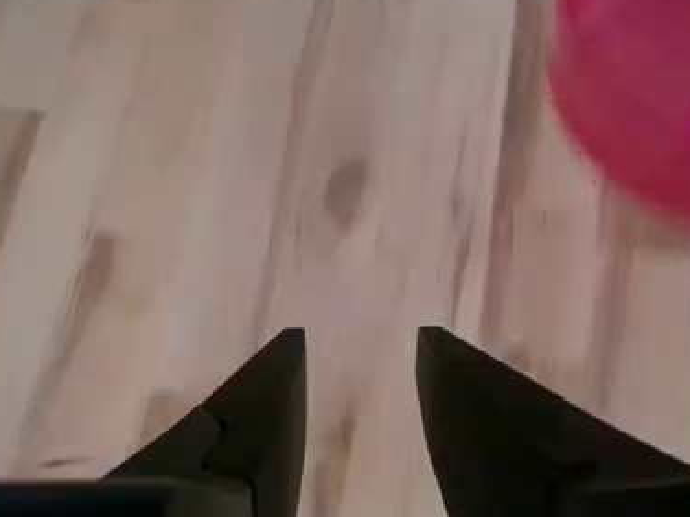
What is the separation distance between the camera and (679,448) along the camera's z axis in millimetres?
239

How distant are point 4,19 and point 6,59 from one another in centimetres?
2.5

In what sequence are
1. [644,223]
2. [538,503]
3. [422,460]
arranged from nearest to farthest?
[538,503], [422,460], [644,223]

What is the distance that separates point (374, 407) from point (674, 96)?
153mm

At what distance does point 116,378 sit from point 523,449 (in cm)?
22.4

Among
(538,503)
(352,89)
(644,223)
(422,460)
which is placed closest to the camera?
(538,503)

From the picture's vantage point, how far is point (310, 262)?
10.43 inches

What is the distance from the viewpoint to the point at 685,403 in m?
0.244

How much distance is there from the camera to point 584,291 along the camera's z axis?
25.7 cm

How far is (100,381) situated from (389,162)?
160mm

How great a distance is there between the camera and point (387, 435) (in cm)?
24.4

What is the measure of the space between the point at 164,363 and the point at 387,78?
16.7cm

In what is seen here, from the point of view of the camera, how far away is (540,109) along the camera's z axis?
0.280 meters

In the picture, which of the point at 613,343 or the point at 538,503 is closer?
the point at 538,503

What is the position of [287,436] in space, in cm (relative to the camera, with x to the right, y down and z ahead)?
(-0.7, 2.3, 7.7)

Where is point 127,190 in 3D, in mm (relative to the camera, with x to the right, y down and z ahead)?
(-102, -32, 277)

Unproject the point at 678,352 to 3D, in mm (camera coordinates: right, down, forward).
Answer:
(133, 38, 249)

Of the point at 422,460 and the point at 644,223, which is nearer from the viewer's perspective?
the point at 422,460

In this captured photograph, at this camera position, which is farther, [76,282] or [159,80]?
[159,80]

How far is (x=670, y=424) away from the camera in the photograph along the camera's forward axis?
0.794ft

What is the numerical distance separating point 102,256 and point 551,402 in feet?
0.776

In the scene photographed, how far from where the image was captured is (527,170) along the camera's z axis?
10.74 inches

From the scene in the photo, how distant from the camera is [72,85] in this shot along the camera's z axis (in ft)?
0.962
